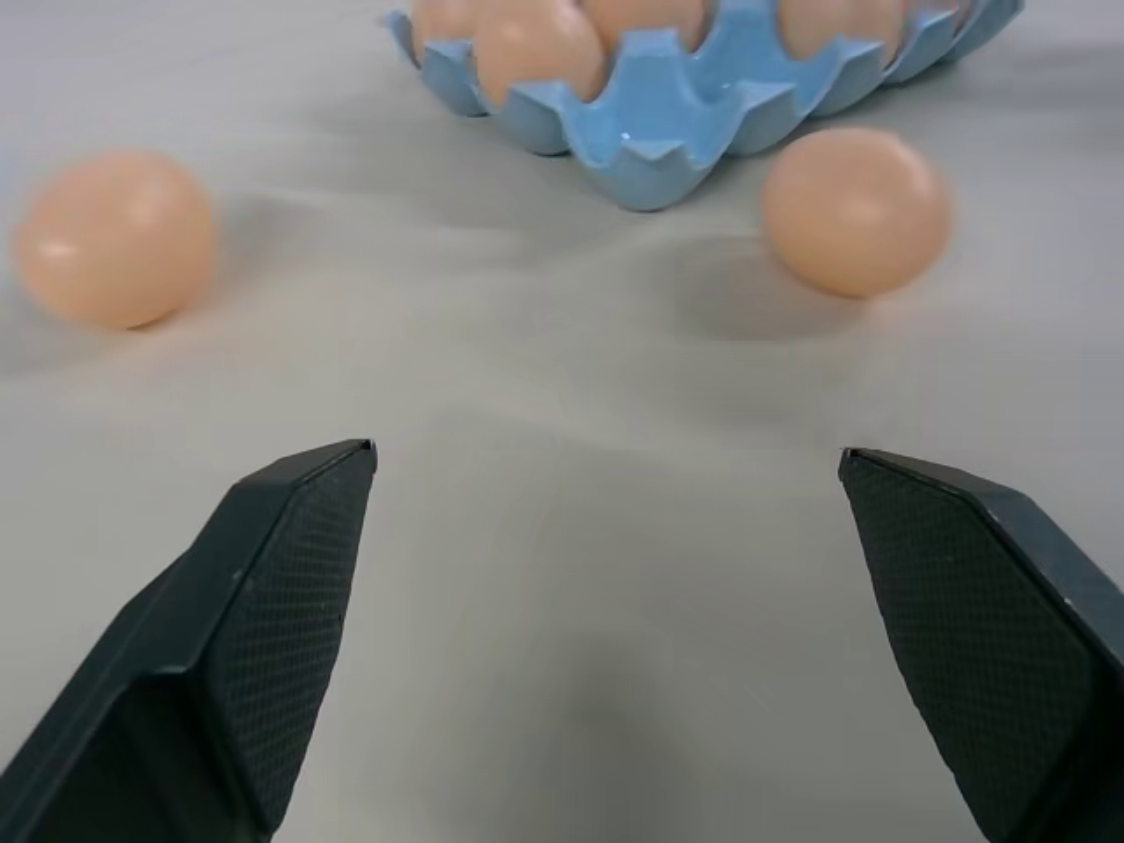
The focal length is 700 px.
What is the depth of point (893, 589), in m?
0.088
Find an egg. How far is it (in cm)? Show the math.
Position in the image: (529, 39)
Edges: (475, 54), (605, 54)
Size in the image = 605 - 475 = 130 px
Actual size ≈ 4.2 cm
Depth = focal length * actual size / size in the image = 700 * 4.2 / 130 = 22.6 cm
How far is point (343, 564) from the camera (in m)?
0.089
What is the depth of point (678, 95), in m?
0.222
